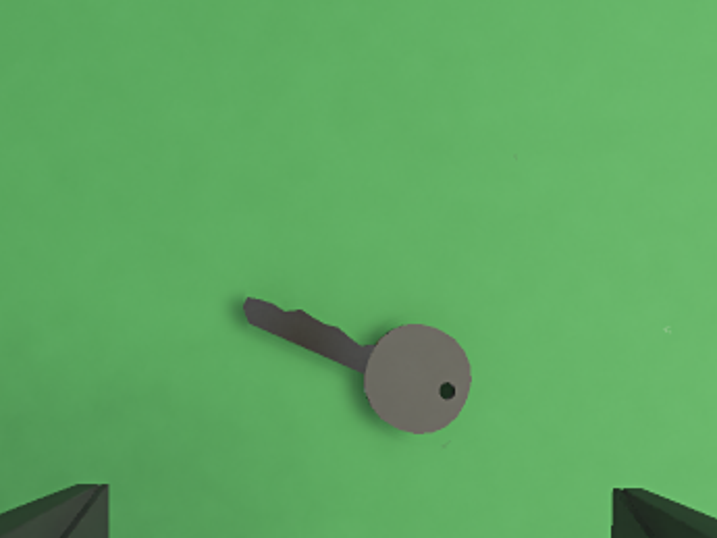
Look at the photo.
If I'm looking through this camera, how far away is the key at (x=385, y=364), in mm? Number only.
196

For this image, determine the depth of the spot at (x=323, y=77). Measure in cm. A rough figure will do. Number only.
20

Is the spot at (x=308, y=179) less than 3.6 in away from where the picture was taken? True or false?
false

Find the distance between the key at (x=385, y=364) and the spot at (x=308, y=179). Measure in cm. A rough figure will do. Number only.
5

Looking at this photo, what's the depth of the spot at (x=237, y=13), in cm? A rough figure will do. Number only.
20

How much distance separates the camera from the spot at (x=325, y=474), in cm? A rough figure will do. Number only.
20

